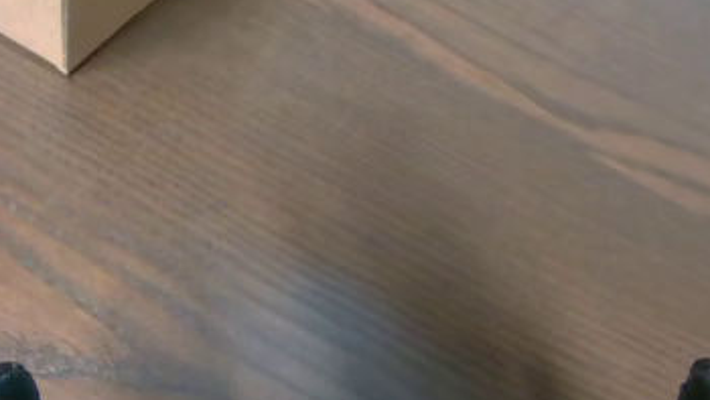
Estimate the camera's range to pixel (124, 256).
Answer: About 21.4 cm
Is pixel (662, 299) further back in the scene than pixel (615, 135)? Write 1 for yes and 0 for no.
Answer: 0
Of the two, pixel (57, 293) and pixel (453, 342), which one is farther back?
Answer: Pixel (453, 342)
